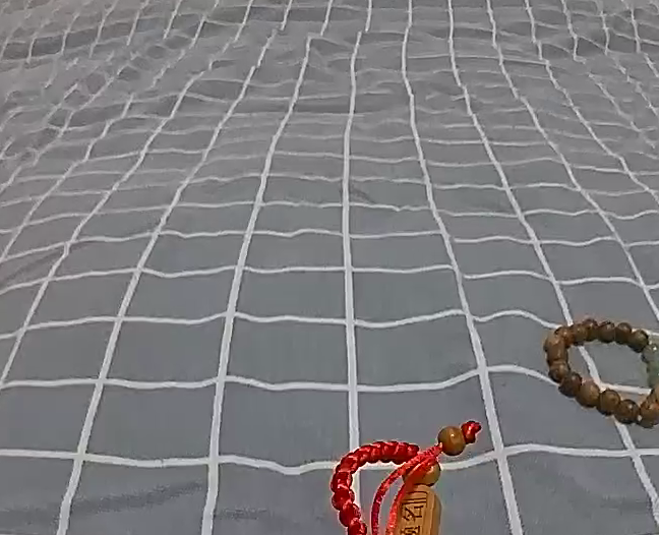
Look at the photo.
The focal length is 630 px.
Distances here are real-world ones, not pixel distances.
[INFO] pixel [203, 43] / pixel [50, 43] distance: 241 millimeters
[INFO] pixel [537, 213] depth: 345 millimeters
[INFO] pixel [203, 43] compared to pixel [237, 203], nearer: pixel [237, 203]
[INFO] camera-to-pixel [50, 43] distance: 753 millimeters
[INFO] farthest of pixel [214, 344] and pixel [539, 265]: pixel [539, 265]
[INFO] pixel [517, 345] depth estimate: 238 millimeters
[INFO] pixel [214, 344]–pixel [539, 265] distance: 159 millimeters
